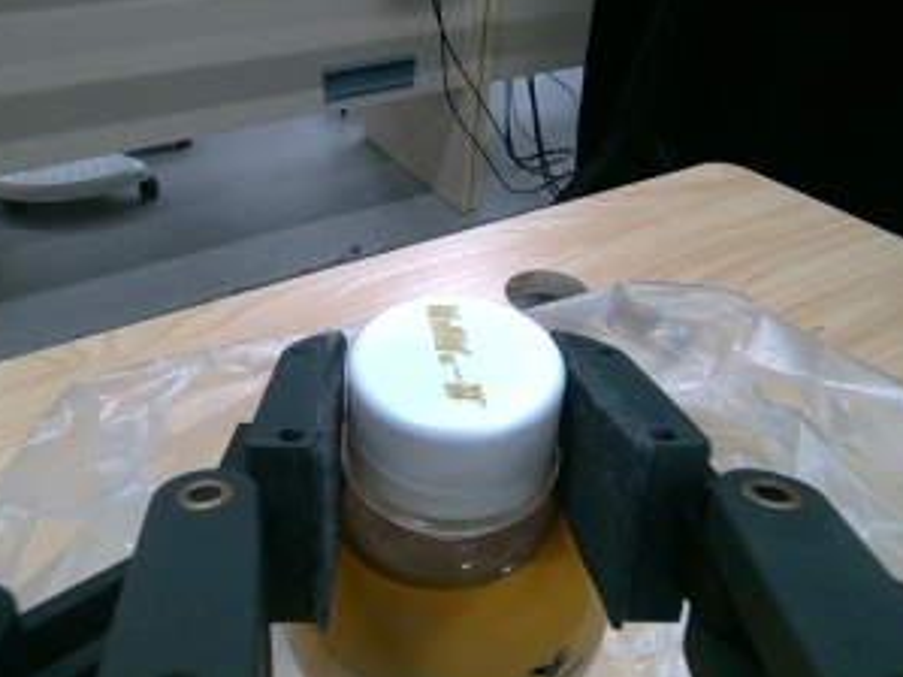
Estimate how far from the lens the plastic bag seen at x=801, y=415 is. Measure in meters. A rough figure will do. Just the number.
0.23
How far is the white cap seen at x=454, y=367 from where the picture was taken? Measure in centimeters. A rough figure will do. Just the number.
7
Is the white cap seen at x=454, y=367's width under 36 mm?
Yes.
